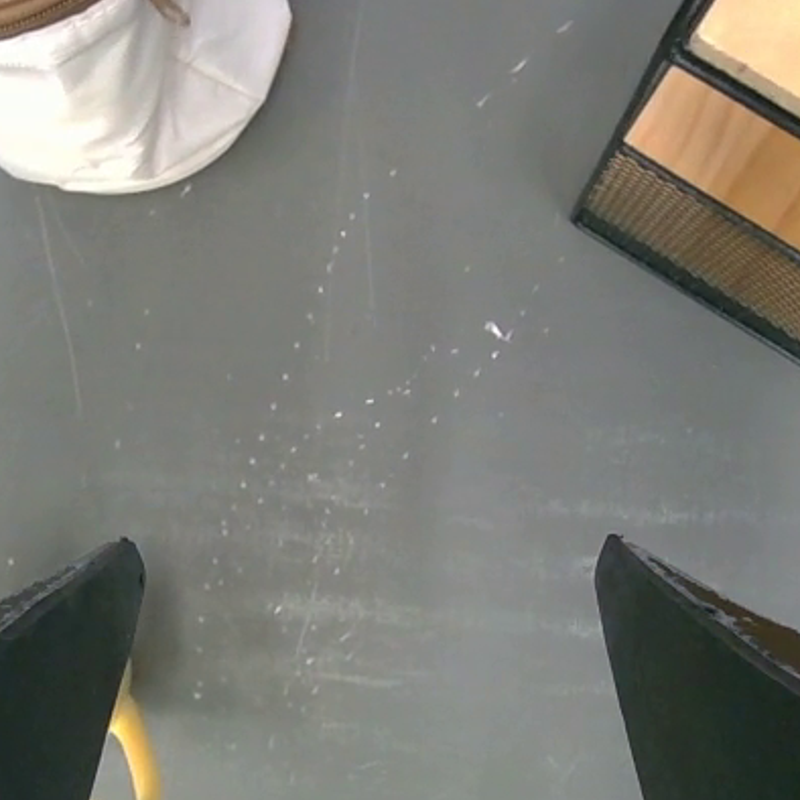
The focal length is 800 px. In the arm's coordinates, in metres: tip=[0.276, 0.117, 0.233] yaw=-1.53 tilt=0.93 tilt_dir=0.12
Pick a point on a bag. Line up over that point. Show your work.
Bag: pixel (124, 76)
Where the gripper would land: (423, 521)
Offset right in the picture ≈ -0.095 m
Offset up in the picture ≈ 0.151 m
Picture right, in the arm's axes = (cos(yaw), sin(yaw)) = (cos(-1.53), sin(-1.53)) = (0.041, -0.999)
Picture up, in the arm's axes = (-sin(yaw), cos(yaw)) = (0.999, 0.041)
Move = offset right × picture right + offset up × picture up = -0.095 × (0.041, -0.999) + 0.151 × (0.999, 0.041) = (0.147, 0.101) m
Target = tip + move = (0.276, 0.117) + (0.147, 0.101) = (0.423, 0.218) m
Distance to move = √(0.147² + 0.101²) = 0.178 m
Lined up to begin with (within 0.02 m)? 0.178 ≥ 0.02, so no
